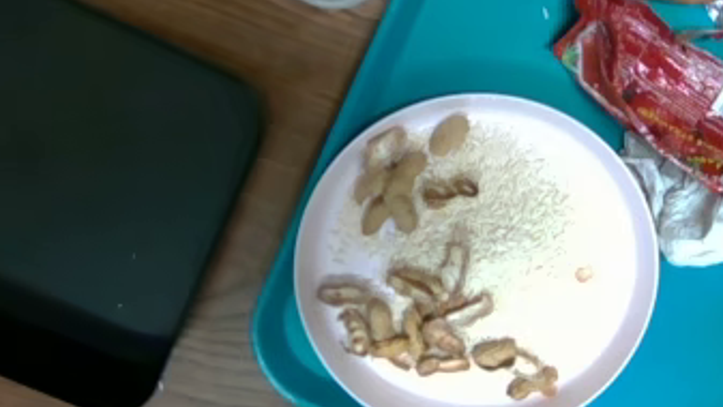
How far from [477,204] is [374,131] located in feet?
0.21

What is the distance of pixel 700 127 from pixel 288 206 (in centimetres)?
21.5

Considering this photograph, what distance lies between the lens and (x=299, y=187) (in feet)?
1.23

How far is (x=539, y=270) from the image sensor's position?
14.17 inches

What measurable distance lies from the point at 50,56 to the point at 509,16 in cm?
23.0

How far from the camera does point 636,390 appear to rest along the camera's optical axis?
0.38 metres

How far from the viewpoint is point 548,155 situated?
34.8 cm

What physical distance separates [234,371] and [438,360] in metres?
0.12

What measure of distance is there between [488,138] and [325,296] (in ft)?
0.39

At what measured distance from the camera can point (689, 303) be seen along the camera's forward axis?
364 mm

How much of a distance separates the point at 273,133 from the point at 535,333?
174 millimetres

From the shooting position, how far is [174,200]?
0.38 meters

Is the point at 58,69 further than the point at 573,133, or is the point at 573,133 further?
the point at 58,69

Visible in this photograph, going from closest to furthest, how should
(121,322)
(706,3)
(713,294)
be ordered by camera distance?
(706,3), (713,294), (121,322)

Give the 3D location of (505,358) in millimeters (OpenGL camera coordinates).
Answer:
(78, -84, -370)

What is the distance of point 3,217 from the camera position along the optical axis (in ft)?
1.29

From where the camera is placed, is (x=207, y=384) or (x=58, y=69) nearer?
(x=58, y=69)

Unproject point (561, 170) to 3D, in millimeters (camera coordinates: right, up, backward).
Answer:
(103, 17, -348)

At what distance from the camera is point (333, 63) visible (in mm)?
359

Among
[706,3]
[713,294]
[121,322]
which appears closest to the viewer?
[706,3]

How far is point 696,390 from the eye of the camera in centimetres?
37.4

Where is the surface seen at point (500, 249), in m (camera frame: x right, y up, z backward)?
(0.073, -0.024, -0.359)

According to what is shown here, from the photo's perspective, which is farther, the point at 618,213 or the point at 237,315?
the point at 237,315
